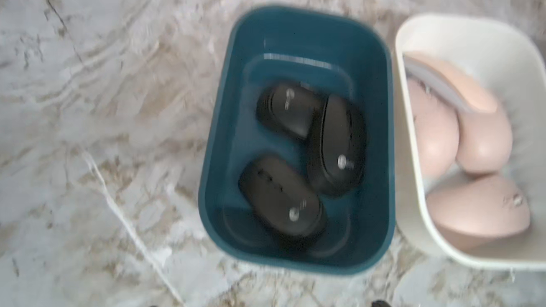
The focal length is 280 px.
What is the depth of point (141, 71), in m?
0.33
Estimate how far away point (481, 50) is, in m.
0.33
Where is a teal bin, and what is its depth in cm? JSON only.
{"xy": [325, 51], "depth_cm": 32.6}
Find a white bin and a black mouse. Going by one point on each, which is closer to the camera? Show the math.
White bin: pixel (481, 44), depth ≈ 32.3 cm
Black mouse: pixel (286, 205), depth ≈ 26.1 cm
Depths: 26.1 < 32.3
Answer: black mouse
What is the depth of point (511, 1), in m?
0.41
